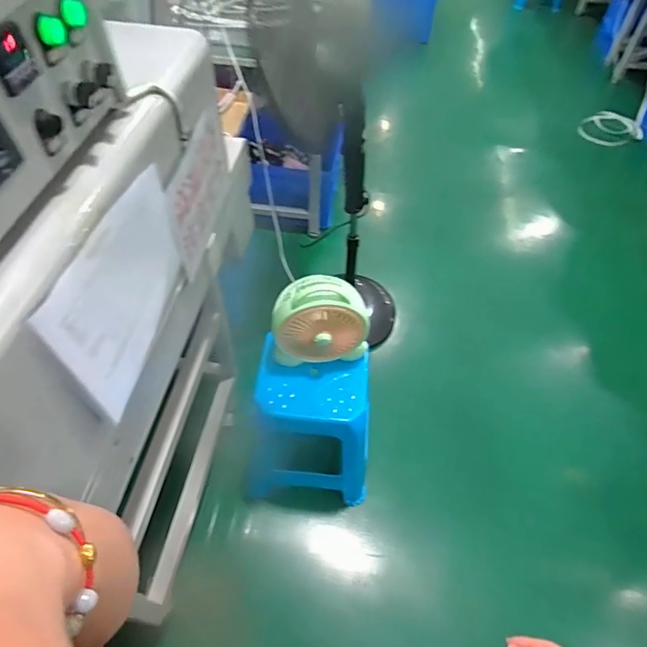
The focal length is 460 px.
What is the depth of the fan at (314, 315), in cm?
104.6
